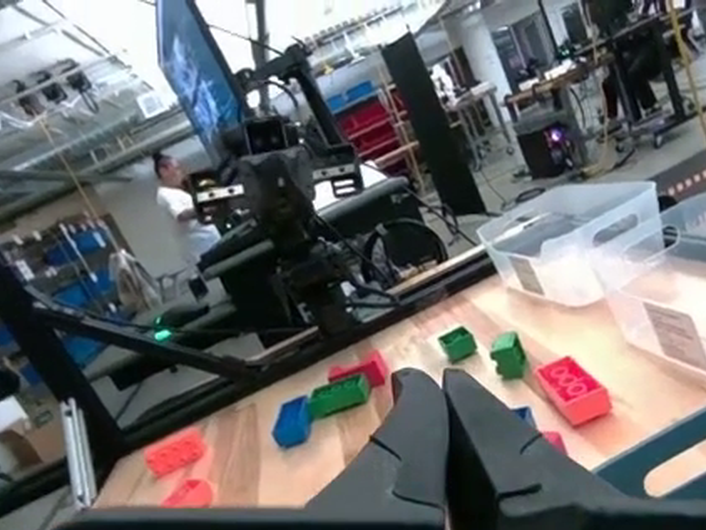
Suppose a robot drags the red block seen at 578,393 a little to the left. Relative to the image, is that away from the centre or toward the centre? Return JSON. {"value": "toward the centre"}
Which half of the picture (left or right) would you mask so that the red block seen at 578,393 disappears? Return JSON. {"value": "right"}
